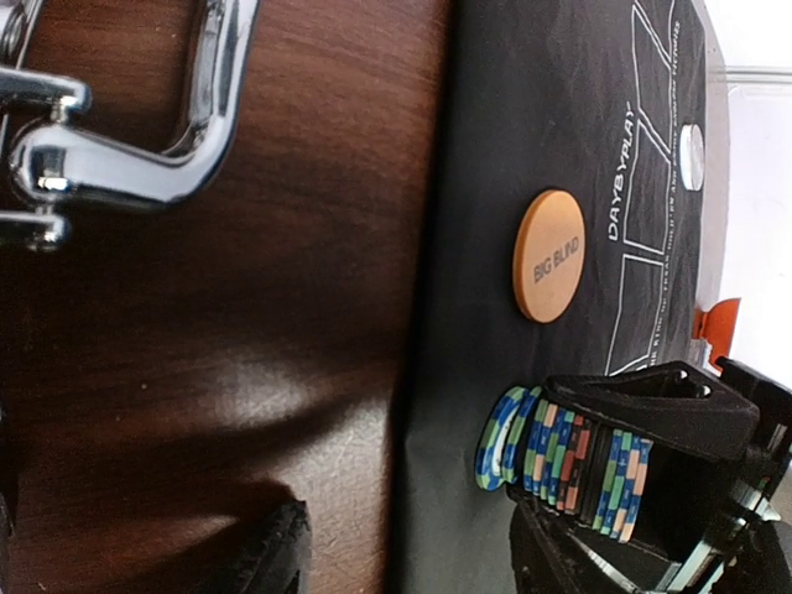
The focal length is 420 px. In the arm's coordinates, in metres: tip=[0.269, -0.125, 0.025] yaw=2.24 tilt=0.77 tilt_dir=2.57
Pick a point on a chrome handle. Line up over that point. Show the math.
Chrome handle: pixel (62, 163)
Spot straight below the gripper: (362, 485)
Gap right in the picture: about -0.059 m
Gap up in the picture: about 0.081 m
Picture right, in the arm's axes = (cos(yaw), sin(yaw)) = (cos(2.24), sin(2.24)) = (-0.620, 0.784)
Picture up, in the arm's axes = (-sin(yaw), cos(yaw)) = (-0.784, -0.620)
Move = gap right * picture right + gap up * picture up = -0.059 * (-0.620, 0.784) + 0.081 * (-0.784, -0.620) = (-0.027, -0.096) m
Target = tip + move = (0.269, -0.125) + (-0.027, -0.096) = (0.242, -0.221) m
Length of the move = sqrt((-0.027)^2 + (-0.096)^2) = 0.100 m
Lined up before moving (within 0.02 m)? 0.100 >= 0.02, so no
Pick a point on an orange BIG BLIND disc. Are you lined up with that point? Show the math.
Orange BIG BLIND disc: pixel (551, 238)
Spot straight below the gripper: (362, 485)
Gap right in the picture: about 0.076 m
Gap up in the picture: about 0.066 m
Picture right, in the arm's axes = (cos(yaw), sin(yaw)) = (cos(2.24), sin(2.24)) = (-0.620, 0.784)
Picture up, in the arm's axes = (-sin(yaw), cos(yaw)) = (-0.784, -0.620)
Move = gap right * picture right + gap up * picture up = 0.076 * (-0.620, 0.784) + 0.066 * (-0.784, -0.620) = (-0.099, 0.019) m
Target = tip + move = (0.269, -0.125) + (-0.099, 0.019) = (0.170, -0.106) m
Length of the move = sqrt((-0.099)^2 + 0.019^2) = 0.101 m
Lined up (within 0.02 m)? 0.101 >= 0.02, so no
